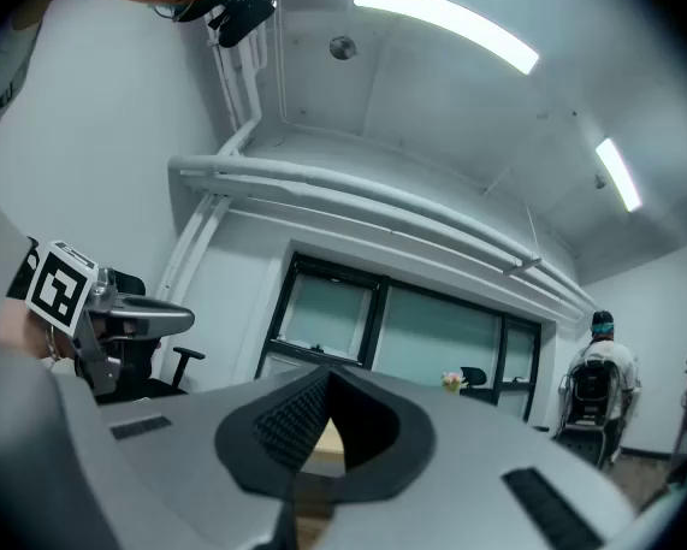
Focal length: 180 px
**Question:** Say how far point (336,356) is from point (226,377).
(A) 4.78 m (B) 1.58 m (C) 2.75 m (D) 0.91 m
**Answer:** D

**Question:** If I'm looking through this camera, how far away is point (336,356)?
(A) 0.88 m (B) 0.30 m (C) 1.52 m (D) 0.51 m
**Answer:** C

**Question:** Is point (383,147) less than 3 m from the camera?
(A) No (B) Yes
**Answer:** B

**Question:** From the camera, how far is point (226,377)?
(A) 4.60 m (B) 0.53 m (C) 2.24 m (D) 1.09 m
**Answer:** D

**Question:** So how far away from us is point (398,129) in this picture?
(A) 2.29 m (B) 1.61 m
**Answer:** B

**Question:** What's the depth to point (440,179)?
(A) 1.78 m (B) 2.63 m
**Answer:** A

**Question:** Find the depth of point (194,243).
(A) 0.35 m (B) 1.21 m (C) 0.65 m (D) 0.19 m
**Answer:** B

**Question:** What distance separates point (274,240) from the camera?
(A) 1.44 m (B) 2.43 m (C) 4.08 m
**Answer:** A

